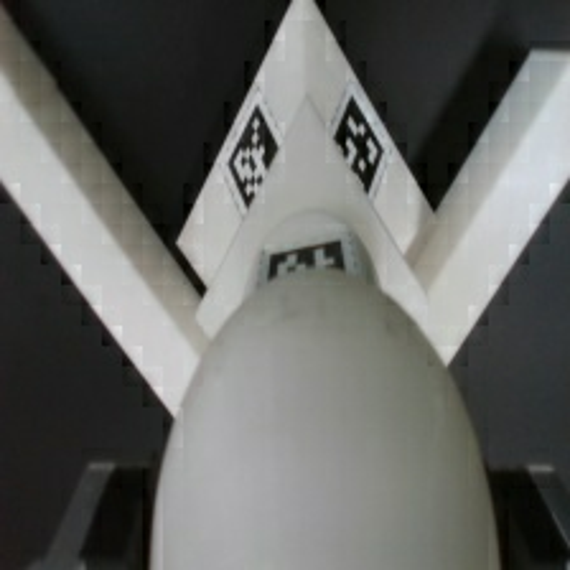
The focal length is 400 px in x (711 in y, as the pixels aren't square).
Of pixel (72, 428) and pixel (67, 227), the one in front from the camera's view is pixel (67, 227).
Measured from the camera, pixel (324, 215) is 12 centimetres away.
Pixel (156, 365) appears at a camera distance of 17 centimetres.
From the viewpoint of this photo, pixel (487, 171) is 17 centimetres away.
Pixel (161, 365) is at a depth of 17 centimetres.
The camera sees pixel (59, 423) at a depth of 21 centimetres.
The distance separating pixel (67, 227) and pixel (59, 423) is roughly 8 centimetres.
